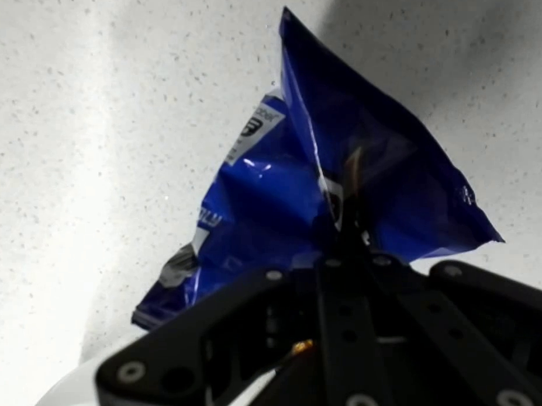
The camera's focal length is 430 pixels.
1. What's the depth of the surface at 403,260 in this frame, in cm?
Maybe 13.3 centimetres.
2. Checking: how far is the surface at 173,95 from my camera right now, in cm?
Roughly 27.0 centimetres.
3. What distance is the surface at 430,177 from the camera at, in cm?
I'd estimate 15.2 centimetres.
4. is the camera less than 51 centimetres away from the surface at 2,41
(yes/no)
Yes
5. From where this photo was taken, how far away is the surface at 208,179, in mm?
Looks like 299 millimetres.
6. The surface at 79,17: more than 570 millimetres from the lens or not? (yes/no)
No
